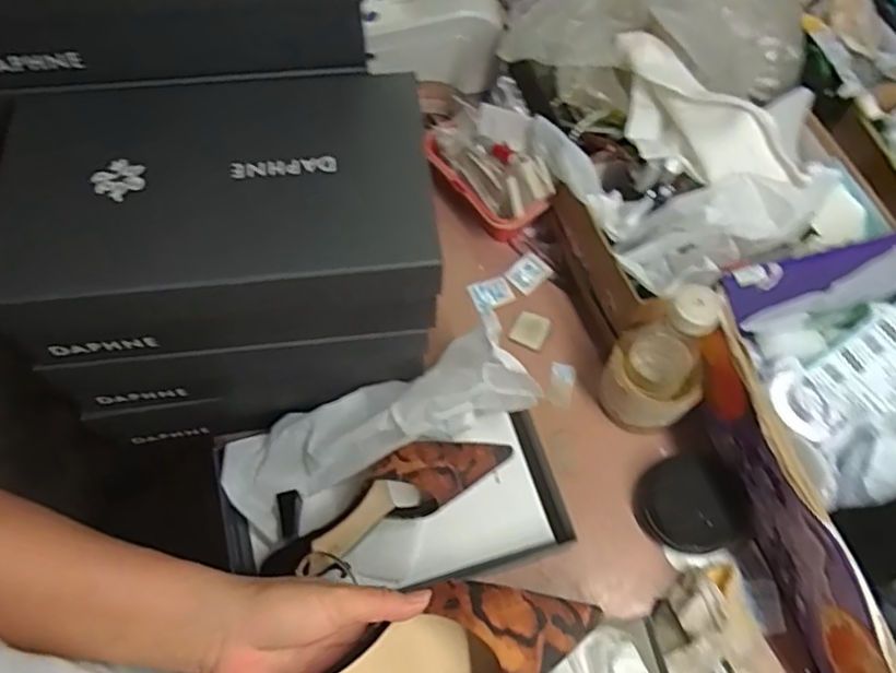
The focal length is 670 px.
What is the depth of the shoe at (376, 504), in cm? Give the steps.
Edge pixels: (274, 551), (508, 458)
Actual span across the view ≈ 23.2 cm
Apparent span = √((508 - 274)² + (551 - 458)²) = 252 px
Depth = focal length × actual span / apparent span = 670 × 23.2 / 252 = 61.7 cm
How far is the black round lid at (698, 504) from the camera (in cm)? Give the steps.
Edge pixels: (631, 503), (750, 503)
Actual span across the view ≈ 11.4 cm
Apparent span = 750 - 631 = 119 px
Depth = focal length × actual span / apparent span = 670 × 11.4 / 119 = 64.2 cm
